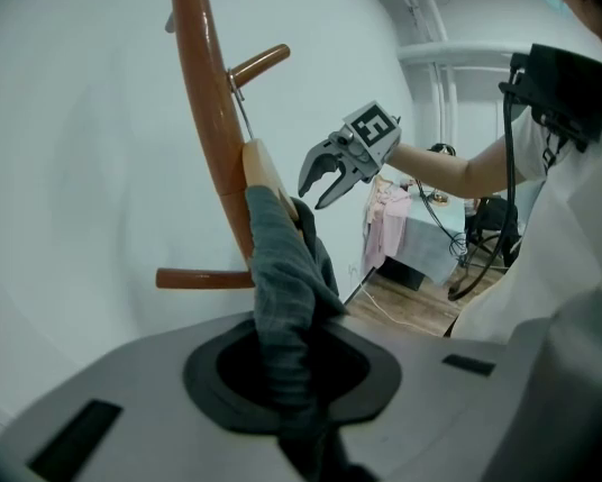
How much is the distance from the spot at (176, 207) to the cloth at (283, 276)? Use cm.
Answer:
41.3 cm.
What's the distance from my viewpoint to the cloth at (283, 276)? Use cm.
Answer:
8.6 cm.
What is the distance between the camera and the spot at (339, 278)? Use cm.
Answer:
103.4 cm.
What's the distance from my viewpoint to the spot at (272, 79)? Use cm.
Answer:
38.7 cm.
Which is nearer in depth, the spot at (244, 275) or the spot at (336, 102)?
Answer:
The spot at (244, 275).
